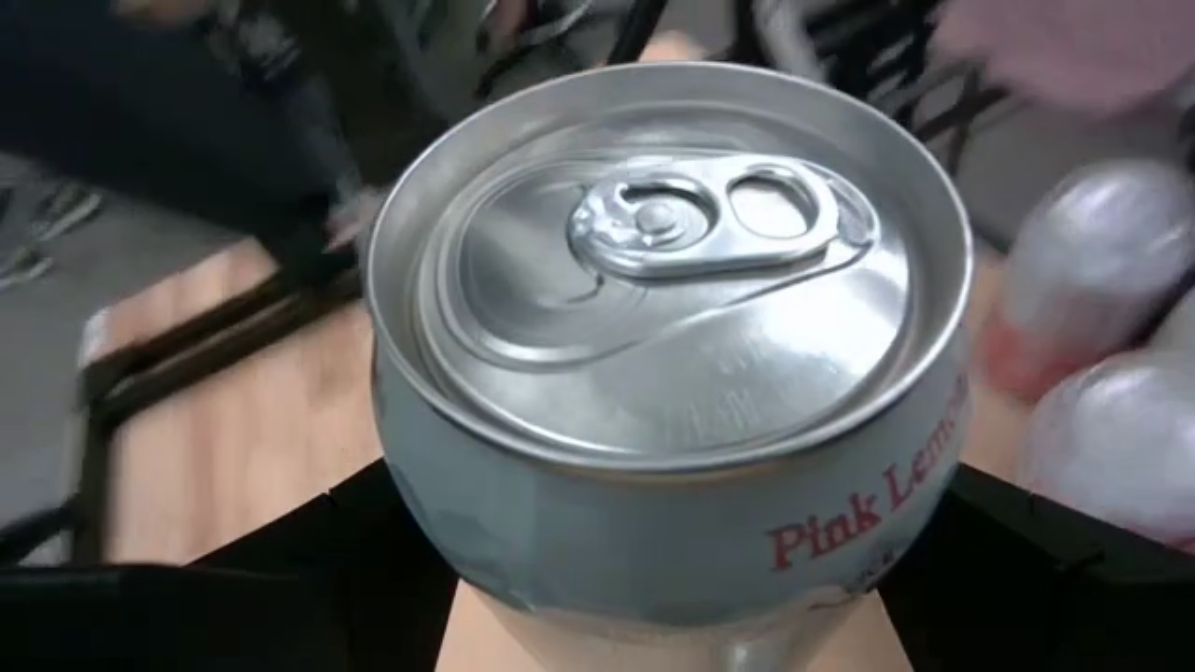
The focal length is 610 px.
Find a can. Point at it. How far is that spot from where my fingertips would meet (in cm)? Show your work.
Where the fingertips would meet: pixel (659, 448), depth ≈ 11.0 cm
Can: pixel (669, 264), depth ≈ 6.2 cm
Forward = object depth - fingertip depth = 6.2 - 11.0 = -4.8 cm
Right of the fingertips ≈ -0.3 cm
Down from the fingertips ≈ -2.7 cm
Total distance = sqrt(forward^2 + right^2 + down^2) = sqrt((-4.8)^2 + (-0.3)^2 + (-2.7)^2) = 5.5 cm
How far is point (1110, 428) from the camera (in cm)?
22.0
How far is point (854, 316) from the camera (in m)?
0.059
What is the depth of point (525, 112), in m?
0.078
